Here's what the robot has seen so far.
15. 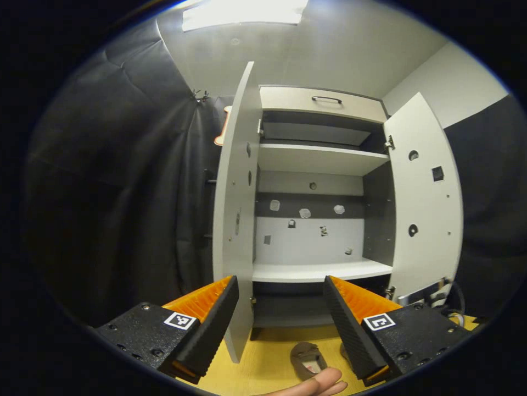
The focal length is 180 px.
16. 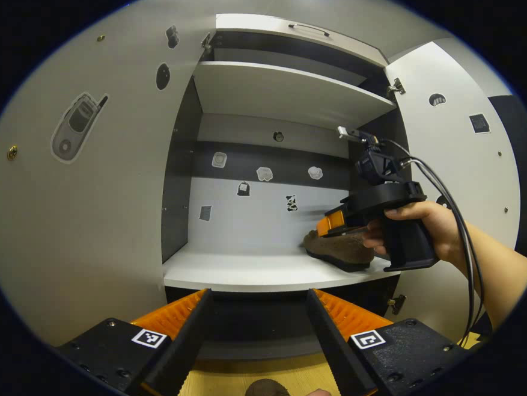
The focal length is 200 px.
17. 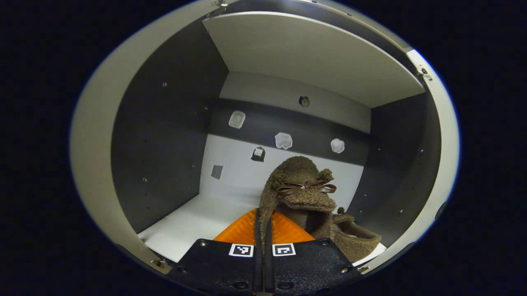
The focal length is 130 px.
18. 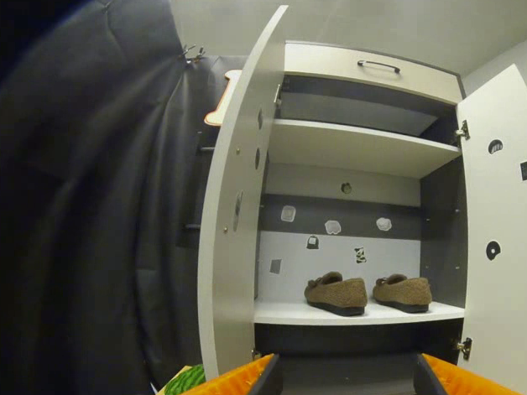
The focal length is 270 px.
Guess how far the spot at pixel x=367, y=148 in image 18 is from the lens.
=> The photo places the spot at pixel x=367, y=148 in image 18 at a depth of 24.3 in.
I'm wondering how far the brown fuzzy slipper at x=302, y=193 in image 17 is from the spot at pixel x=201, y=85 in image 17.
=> As the crow flies, the spot at pixel x=201, y=85 in image 17 to the brown fuzzy slipper at x=302, y=193 in image 17 is 10.9 in.
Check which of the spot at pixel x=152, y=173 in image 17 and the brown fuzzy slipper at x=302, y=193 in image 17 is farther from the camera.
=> When the spot at pixel x=152, y=173 in image 17 and the brown fuzzy slipper at x=302, y=193 in image 17 are compared by camera distance, the farther is the spot at pixel x=152, y=173 in image 17.
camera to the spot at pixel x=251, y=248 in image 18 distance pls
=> The range from the camera to the spot at pixel x=251, y=248 in image 18 is 16.8 in.
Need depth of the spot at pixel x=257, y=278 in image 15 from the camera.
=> The estimated depth of the spot at pixel x=257, y=278 in image 15 from the camera is 17.1 in.
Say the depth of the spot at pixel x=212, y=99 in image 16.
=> The spot at pixel x=212, y=99 in image 16 sits 17.0 in from the camera.
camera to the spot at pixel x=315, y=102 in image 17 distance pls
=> The camera's distance to the spot at pixel x=315, y=102 in image 17 comes out to 12.3 in.
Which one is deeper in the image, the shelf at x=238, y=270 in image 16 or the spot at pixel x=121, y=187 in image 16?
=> Of the spot at pixel x=121, y=187 in image 16 and the shelf at x=238, y=270 in image 16, the one sitting further away is the shelf at x=238, y=270 in image 16.
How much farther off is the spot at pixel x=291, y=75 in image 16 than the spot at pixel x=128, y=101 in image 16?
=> Subtracting the depth of the spot at pixel x=128, y=101 in image 16 from that of the spot at pixel x=291, y=75 in image 16 gives 8.3 in.
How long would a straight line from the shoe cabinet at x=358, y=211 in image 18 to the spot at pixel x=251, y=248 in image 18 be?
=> A string stretched from the shoe cabinet at x=358, y=211 in image 18 to the spot at pixel x=251, y=248 in image 18 would measure 16.7 in.
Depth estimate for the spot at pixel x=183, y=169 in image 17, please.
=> The spot at pixel x=183, y=169 in image 17 has a depth from the camera of 9.5 in.
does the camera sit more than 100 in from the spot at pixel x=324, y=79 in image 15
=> No.
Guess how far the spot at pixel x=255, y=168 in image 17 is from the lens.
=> The depth of the spot at pixel x=255, y=168 in image 17 is 12.7 in.
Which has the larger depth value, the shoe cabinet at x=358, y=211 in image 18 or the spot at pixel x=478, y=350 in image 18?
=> Out of the shoe cabinet at x=358, y=211 in image 18 and the spot at pixel x=478, y=350 in image 18, the one further from the camera is the shoe cabinet at x=358, y=211 in image 18.
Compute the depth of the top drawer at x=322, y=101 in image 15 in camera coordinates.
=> Measured from the camera, the top drawer at x=322, y=101 in image 15 is 20.7 in away.
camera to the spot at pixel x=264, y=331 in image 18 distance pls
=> The spot at pixel x=264, y=331 in image 18 has a depth from the camera of 24.8 in.
